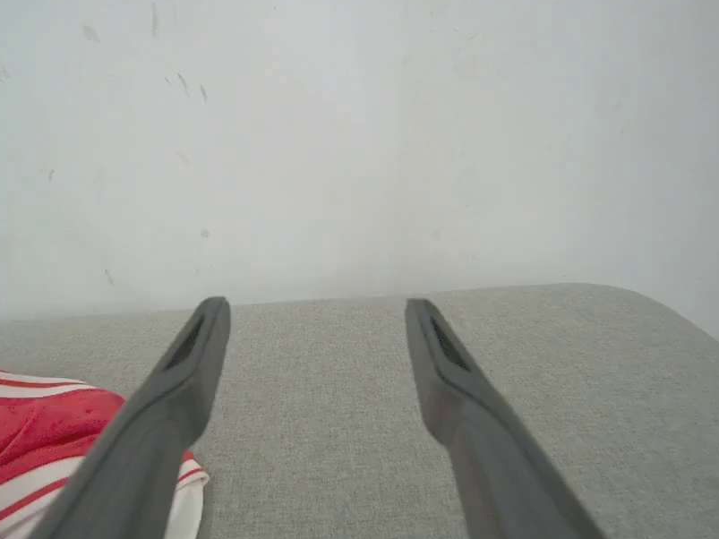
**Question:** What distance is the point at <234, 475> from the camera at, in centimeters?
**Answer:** 24.1

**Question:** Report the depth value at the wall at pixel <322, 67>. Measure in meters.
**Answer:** 0.428

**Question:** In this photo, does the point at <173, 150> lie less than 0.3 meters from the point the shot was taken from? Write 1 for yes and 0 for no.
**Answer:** 0

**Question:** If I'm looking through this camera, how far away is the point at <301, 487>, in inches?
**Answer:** 9.2

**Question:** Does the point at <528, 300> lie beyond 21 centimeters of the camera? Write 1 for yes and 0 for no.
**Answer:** 1

